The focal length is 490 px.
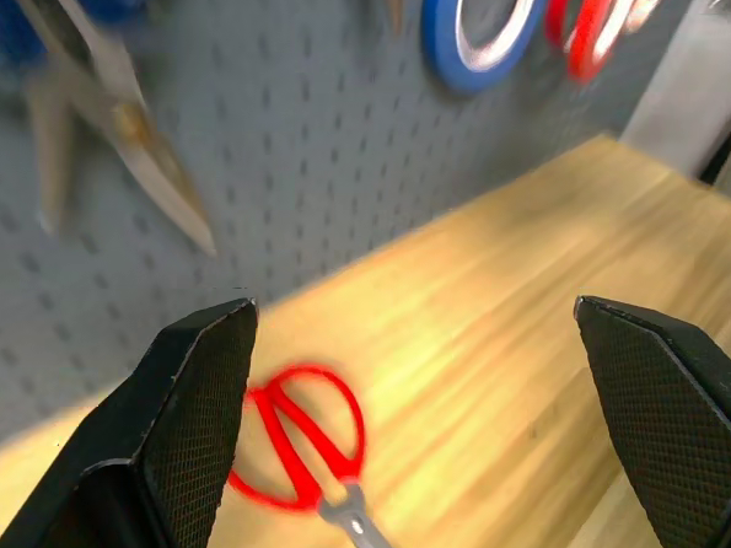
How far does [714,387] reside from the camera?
0.215ft

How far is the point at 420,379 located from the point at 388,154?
15.4 centimetres

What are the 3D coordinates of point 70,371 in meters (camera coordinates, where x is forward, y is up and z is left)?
(0.268, -0.054, 0.163)

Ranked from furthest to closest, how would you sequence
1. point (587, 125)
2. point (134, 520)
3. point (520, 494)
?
point (587, 125) > point (520, 494) > point (134, 520)

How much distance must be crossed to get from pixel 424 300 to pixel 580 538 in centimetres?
17.5

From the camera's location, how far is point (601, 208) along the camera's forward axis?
1.549 ft

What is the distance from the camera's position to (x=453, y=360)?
1.065 ft

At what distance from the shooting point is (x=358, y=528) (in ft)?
0.810

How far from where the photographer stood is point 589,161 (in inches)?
20.87

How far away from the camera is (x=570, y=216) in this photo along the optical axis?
454mm

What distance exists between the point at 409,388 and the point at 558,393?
0.331 ft

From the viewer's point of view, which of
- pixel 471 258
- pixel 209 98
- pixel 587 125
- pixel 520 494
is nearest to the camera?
pixel 209 98

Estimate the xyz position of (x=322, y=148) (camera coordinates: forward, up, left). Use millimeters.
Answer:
(289, 75, 26)

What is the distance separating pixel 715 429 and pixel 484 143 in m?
0.373

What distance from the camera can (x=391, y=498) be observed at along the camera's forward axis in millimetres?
261

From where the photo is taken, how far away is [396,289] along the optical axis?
14.21 inches

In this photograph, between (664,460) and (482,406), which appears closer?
(664,460)

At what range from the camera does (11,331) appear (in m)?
0.232

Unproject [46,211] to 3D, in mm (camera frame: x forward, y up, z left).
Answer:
(202, 26, 134)

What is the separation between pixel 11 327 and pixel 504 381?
279mm

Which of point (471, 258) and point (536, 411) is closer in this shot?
point (536, 411)

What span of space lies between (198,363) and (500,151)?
16.08 inches
